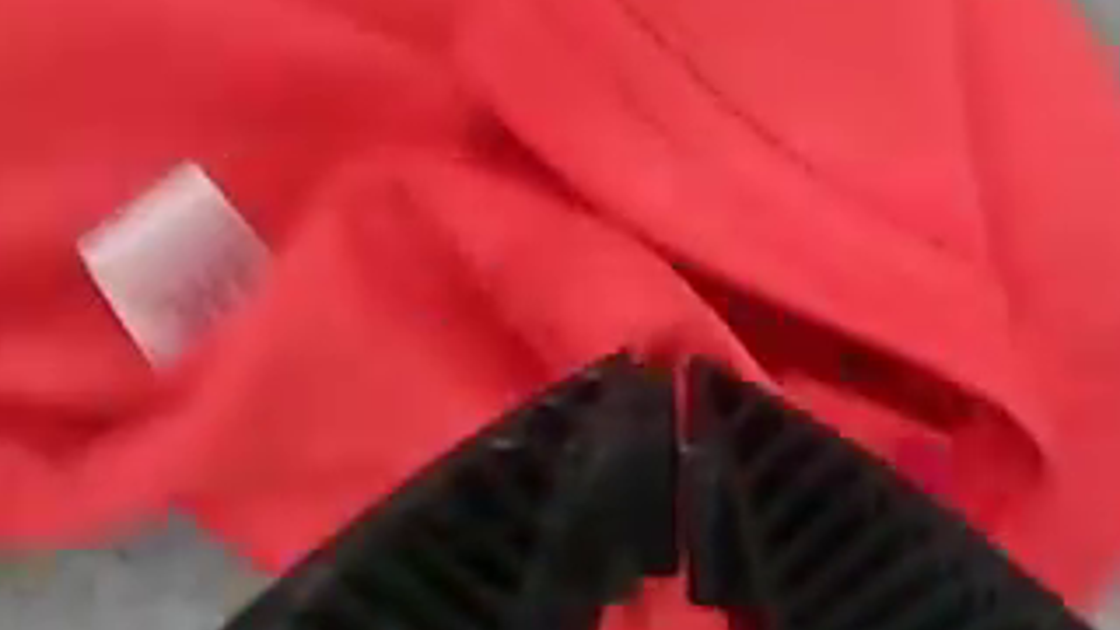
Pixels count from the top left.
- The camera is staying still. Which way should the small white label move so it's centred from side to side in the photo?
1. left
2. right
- 2. right
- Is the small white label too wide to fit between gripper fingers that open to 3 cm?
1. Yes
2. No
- 2. No
